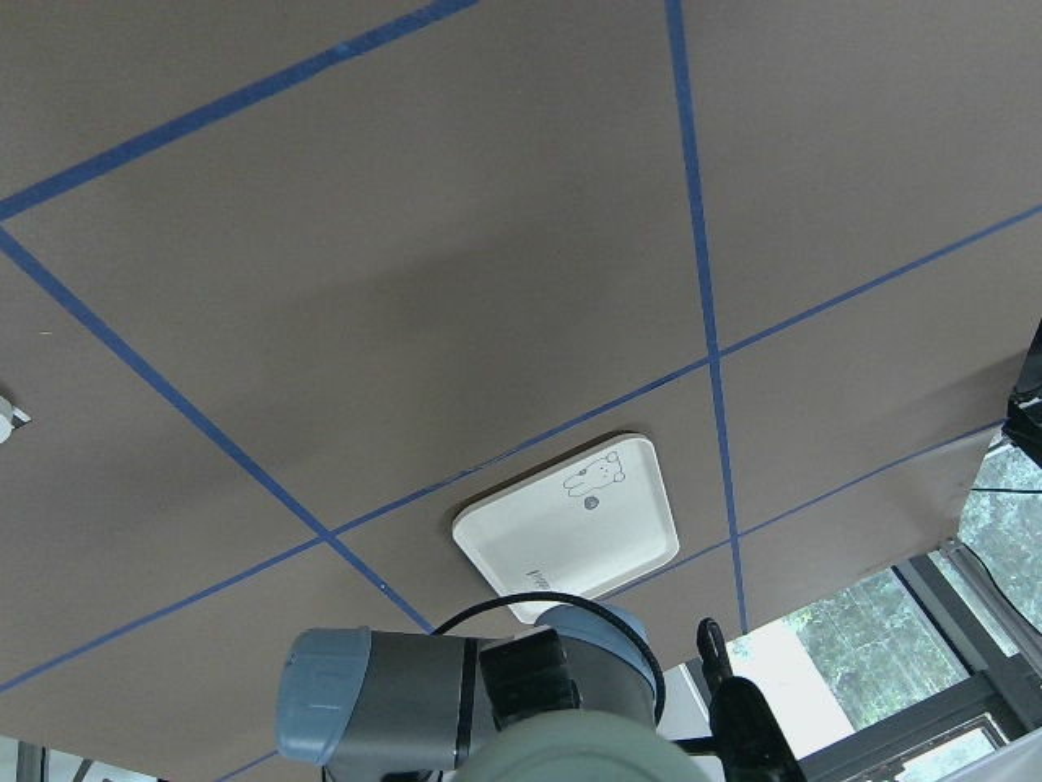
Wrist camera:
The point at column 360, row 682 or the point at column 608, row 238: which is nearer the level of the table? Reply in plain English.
The point at column 608, row 238 is lower.
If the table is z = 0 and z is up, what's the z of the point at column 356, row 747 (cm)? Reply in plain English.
Its height is 25.3 cm.
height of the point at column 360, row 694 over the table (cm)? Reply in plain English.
Its height is 23.0 cm.
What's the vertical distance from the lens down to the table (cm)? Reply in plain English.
It's 41.0 cm up.
